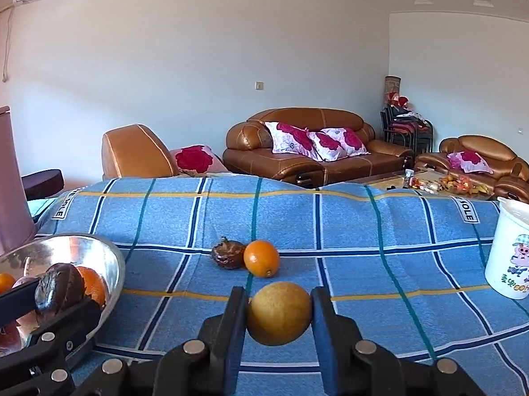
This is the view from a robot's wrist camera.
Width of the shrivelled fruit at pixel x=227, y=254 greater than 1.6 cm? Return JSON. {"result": true}
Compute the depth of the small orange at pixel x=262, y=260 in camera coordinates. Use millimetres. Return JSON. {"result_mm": 276}
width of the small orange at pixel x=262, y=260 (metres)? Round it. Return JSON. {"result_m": 0.04}
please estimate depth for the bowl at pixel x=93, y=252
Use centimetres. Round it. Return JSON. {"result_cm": 27}
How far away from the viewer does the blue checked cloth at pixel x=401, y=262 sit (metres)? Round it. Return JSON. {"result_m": 0.31}
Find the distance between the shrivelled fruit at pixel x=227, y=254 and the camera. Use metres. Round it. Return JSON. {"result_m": 0.29}
